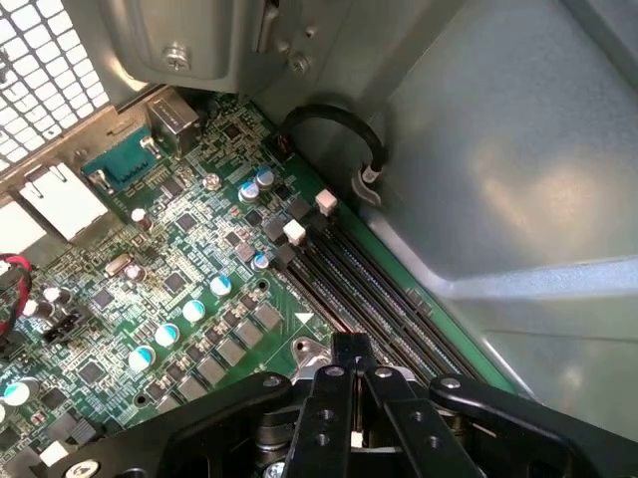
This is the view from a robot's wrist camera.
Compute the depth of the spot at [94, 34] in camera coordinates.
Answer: Around 10.6 cm.
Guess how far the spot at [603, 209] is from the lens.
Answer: Somewhere near 10.0 cm.
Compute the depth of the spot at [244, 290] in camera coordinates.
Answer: The depth is 17.2 cm.
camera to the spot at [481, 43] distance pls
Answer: Roughly 9.2 cm from the viewpoint.
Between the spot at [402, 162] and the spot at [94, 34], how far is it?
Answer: Just about 10.6 cm.
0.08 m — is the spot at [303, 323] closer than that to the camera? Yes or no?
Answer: No.
